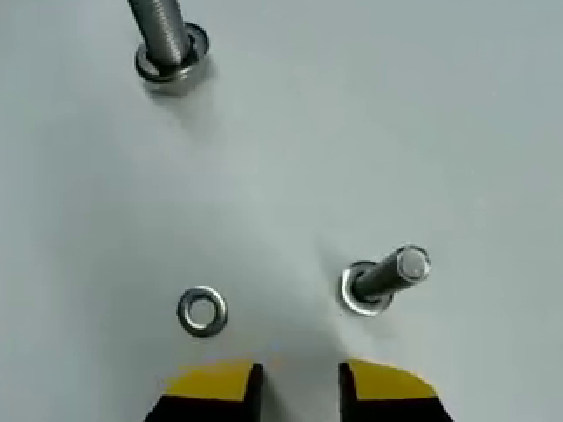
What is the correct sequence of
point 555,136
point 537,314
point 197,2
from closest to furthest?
point 537,314 < point 555,136 < point 197,2

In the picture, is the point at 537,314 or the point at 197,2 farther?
the point at 197,2

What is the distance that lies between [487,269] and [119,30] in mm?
229

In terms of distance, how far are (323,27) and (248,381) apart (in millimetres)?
172

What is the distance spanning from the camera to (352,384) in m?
0.09

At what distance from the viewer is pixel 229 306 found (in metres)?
0.14

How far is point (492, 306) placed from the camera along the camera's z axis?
0.13m

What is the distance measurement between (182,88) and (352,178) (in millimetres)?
92

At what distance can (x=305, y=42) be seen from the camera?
176mm

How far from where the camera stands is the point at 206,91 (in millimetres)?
166

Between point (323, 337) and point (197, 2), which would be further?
point (197, 2)

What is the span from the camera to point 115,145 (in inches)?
6.21

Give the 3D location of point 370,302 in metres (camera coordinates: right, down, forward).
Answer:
(0.033, 0.034, 0.131)

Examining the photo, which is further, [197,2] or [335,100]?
[197,2]

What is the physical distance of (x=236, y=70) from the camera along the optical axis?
0.17m

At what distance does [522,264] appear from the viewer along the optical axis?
0.14 metres

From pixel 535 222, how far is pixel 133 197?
18.4 centimetres

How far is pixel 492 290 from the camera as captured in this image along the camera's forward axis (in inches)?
5.33

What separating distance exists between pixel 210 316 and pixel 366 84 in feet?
0.41

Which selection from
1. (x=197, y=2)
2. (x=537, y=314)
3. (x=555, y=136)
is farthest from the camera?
(x=197, y=2)

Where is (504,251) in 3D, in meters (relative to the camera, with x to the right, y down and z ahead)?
(0.098, 0.019, 0.140)

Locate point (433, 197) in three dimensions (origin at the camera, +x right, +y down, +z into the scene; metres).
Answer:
(0.065, -0.005, 0.148)

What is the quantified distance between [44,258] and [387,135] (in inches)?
6.49
